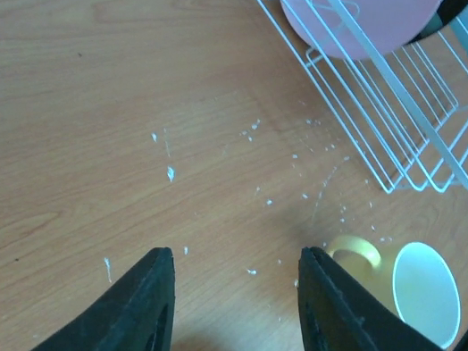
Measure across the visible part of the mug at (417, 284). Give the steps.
Real size: about 11.0 cm
Edges: (362, 238), (460, 320)
Apparent size = sqrt((460 - 362)^2 + (320 - 238)^2) = 128 px
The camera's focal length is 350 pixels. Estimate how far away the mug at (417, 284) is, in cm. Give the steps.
Depth = focal length * real size / apparent size = 350 * 11.0 / 128 = 30.1 cm
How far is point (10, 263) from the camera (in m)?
0.250
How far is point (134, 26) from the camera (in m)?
0.367
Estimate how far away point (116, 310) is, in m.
0.061
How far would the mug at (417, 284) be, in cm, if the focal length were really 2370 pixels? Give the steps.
Depth = focal length * real size / apparent size = 2370 * 11.0 / 128 = 203.7 cm
